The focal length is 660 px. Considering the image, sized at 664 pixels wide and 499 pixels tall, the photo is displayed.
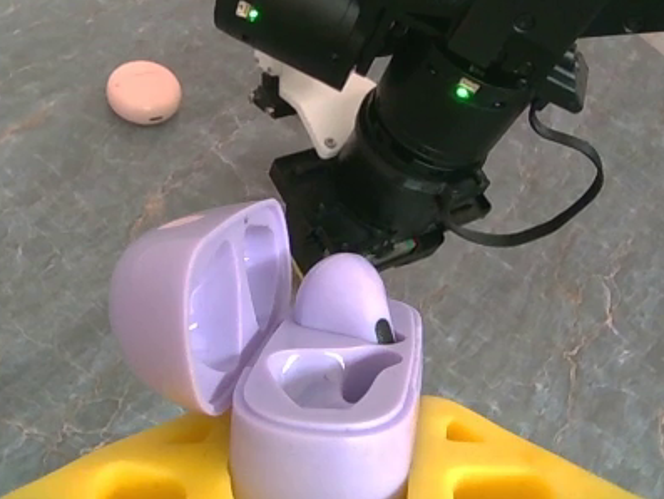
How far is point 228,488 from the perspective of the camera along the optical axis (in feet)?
0.224

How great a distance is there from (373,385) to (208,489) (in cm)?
2.0

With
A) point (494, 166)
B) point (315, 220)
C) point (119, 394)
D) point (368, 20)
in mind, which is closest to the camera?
point (368, 20)

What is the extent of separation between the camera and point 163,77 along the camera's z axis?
1.439 feet

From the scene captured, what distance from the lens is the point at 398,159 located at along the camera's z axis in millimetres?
278

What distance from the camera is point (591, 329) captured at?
0.444 meters

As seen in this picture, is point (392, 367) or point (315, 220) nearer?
point (392, 367)

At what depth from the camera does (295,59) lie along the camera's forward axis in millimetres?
251

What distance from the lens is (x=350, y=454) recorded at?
65 millimetres

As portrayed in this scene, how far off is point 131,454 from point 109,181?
14.07 inches

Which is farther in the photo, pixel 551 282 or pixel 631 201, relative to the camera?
pixel 631 201

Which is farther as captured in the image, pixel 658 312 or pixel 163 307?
pixel 658 312

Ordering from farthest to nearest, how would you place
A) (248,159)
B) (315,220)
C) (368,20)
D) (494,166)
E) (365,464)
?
(494,166) > (248,159) > (315,220) > (368,20) > (365,464)

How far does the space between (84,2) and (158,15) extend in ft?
0.184

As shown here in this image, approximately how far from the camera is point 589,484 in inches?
2.69

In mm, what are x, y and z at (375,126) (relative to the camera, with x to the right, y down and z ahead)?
(19, -53, 280)

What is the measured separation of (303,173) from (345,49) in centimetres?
8.9

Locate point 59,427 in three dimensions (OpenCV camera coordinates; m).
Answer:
(-0.131, 0.085, 0.320)

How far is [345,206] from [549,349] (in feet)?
0.629

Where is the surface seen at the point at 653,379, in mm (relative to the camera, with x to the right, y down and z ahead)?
(207, 83, 435)

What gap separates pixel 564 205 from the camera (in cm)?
50.6

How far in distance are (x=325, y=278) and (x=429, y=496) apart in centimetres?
3.2

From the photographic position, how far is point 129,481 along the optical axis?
72 mm
